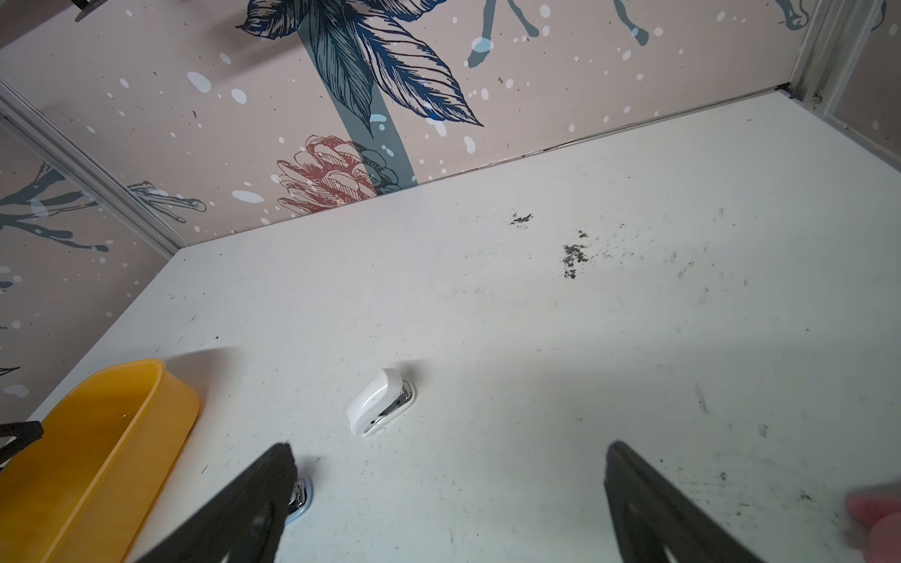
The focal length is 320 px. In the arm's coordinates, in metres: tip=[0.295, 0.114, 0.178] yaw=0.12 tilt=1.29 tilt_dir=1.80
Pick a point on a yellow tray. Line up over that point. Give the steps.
Yellow tray: pixel (86, 517)
Where the gripper would land: (531, 546)
Offset right in the image: about -0.365 m
Offset up in the image: about 0.030 m
Image right, in the arm's axes = (cos(yaw), sin(yaw)) = (cos(0.12), sin(0.12)) = (0.993, 0.120)
Image up, in the arm's axes = (-sin(yaw), cos(yaw)) = (-0.120, 0.993)
Move = offset right * image right + offset up * image up = -0.365 * (0.993, 0.120) + 0.030 * (-0.120, 0.993) = (-0.366, -0.014) m
New position = tip + move = (0.295, 0.114) + (-0.366, -0.014) = (-0.071, 0.100) m
Distance to move = sqrt((-0.366)^2 + (-0.014)^2) = 0.366 m
Already lined up (within 0.02 m)? 0.366 >= 0.02, so no
